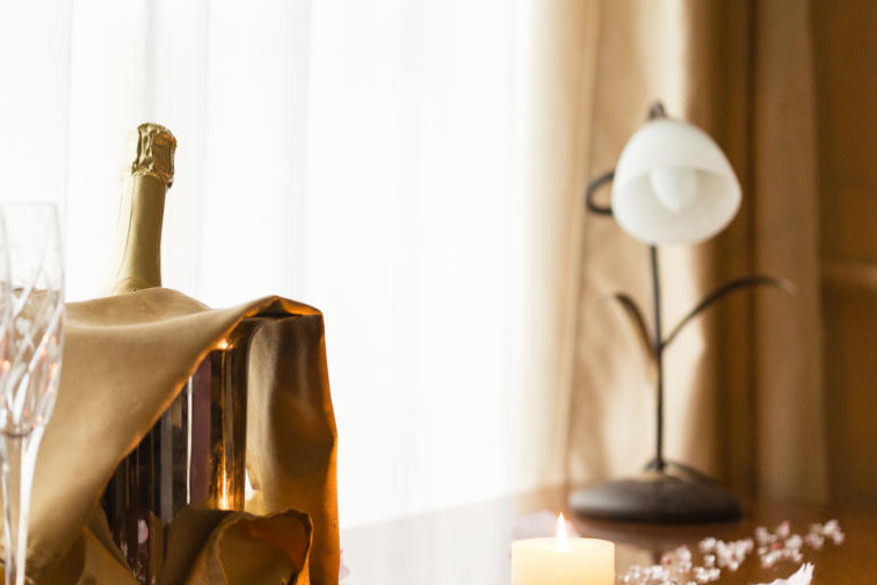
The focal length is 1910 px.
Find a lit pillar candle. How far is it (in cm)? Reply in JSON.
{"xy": [562, 582], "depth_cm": 111.4}
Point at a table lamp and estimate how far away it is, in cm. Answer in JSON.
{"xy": [667, 215], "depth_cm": 178.8}
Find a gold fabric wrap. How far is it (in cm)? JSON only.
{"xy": [114, 424], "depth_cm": 99.1}
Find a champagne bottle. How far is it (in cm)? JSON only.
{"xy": [196, 413], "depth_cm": 103.8}
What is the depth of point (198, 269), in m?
1.61
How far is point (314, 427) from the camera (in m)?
1.11
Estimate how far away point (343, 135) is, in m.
1.81
